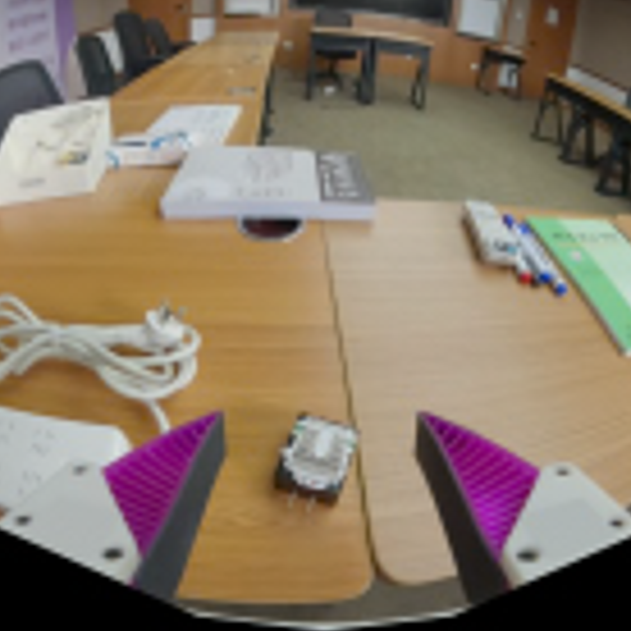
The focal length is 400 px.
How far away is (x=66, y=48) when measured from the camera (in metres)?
3.044

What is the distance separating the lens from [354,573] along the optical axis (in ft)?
0.719

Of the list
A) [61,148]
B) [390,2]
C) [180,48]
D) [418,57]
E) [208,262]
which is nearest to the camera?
[208,262]

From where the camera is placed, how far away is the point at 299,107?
332.3 cm

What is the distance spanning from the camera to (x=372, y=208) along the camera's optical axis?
1.675 ft

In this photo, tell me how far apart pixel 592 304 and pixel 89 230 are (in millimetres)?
658

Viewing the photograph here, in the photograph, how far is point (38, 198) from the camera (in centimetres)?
52.1

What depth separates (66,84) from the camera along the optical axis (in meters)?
3.288

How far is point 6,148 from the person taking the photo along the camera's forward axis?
0.504 metres

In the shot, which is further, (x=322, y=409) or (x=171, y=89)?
(x=171, y=89)

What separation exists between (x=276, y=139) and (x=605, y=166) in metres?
2.763

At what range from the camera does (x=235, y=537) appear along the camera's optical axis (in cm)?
23.4

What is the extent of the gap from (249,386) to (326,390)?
64 mm

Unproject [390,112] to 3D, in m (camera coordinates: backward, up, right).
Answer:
(-3.448, 1.940, 0.726)

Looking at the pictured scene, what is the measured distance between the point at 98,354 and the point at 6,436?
0.358 feet

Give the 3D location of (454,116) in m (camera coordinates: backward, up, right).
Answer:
(-3.619, 2.040, 1.459)

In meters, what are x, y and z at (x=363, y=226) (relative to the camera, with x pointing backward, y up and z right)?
(-0.508, 0.115, 0.062)

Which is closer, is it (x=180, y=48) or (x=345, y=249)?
(x=345, y=249)

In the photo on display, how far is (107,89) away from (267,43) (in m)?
0.979

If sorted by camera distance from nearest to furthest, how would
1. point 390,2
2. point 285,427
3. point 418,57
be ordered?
point 285,427 < point 418,57 < point 390,2

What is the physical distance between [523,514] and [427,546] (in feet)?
0.613

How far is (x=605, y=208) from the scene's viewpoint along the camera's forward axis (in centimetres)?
240.5

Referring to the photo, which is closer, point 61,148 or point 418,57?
point 61,148
